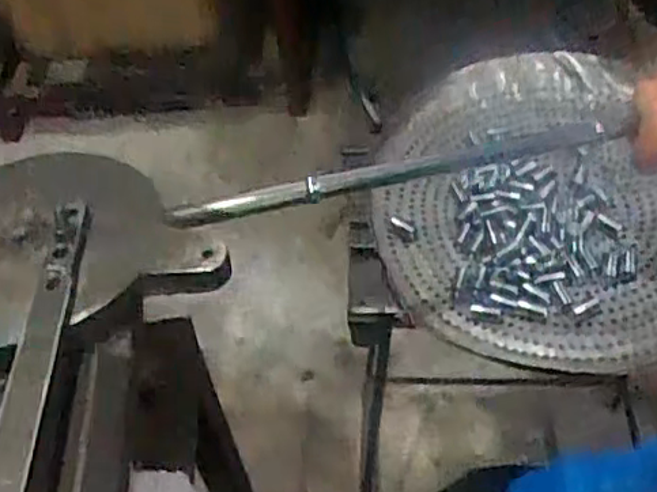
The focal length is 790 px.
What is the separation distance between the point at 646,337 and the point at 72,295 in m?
0.474

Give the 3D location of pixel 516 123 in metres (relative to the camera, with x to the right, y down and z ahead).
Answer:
(0.214, -0.141, 0.888)

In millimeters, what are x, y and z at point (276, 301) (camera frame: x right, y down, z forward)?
(-113, 120, 1747)

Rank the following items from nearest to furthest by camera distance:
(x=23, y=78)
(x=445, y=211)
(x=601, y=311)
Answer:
(x=601, y=311), (x=445, y=211), (x=23, y=78)

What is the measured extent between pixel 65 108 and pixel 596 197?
1.562 metres

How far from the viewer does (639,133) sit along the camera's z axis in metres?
0.606

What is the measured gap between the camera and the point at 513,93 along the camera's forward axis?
89.8 cm

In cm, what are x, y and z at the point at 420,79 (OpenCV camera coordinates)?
(23.8, -42.8, 199.7)

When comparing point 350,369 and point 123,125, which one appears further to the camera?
point 123,125

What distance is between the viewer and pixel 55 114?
2.050 meters

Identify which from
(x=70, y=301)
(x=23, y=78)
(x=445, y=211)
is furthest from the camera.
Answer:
(x=23, y=78)

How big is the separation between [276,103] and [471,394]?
99.6cm

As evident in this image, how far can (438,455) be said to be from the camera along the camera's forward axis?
1.410 m

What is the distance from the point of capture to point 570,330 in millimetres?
693

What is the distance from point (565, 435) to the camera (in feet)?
4.445

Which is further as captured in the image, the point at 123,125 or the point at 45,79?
the point at 123,125

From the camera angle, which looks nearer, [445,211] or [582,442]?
[445,211]

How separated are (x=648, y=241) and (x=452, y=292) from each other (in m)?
0.199

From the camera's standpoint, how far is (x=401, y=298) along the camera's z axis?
0.750m

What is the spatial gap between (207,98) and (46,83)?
385 millimetres

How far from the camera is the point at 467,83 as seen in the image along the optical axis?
2.975 ft

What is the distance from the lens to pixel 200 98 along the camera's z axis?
1.962 meters

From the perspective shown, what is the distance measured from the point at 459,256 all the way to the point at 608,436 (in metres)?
0.731
